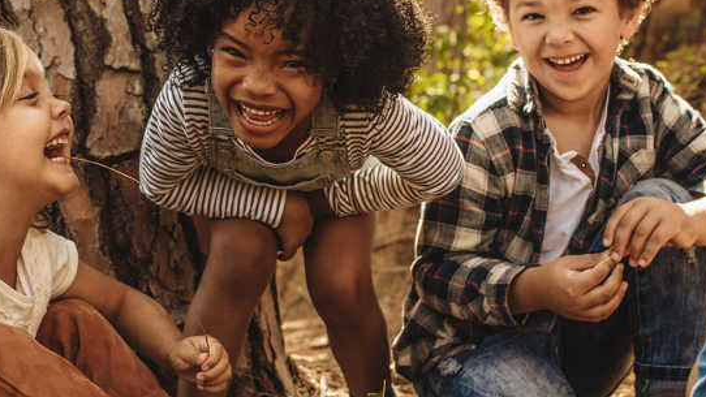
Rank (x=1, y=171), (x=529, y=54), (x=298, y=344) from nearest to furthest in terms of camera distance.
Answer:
1. (x=1, y=171)
2. (x=529, y=54)
3. (x=298, y=344)

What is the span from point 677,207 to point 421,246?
632 millimetres

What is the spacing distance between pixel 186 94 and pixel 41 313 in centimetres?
58

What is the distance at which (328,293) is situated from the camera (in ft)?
7.96

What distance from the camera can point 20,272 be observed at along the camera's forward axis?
6.94 ft

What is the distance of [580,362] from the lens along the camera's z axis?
250cm

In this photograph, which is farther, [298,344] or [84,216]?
[298,344]

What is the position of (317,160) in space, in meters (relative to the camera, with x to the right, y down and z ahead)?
(-0.08, -0.09, 2.30)

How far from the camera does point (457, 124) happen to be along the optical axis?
2479 mm

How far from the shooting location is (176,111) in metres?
2.24

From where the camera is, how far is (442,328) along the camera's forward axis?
7.91ft

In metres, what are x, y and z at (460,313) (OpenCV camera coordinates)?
(0.26, 0.28, 2.34)

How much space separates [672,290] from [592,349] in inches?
11.2

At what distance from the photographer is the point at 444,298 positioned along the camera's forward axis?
93.6 inches

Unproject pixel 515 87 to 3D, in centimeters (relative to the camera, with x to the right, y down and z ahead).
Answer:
(40, -27, 243)

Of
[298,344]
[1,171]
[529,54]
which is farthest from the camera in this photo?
[298,344]

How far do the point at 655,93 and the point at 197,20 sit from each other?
3.79ft

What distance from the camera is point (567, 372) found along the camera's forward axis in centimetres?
252

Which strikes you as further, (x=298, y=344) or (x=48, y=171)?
(x=298, y=344)

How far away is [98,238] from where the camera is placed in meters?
2.53

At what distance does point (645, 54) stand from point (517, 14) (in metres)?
2.43

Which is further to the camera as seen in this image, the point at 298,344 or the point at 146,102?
the point at 298,344

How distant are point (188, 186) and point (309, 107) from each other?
1.36 ft
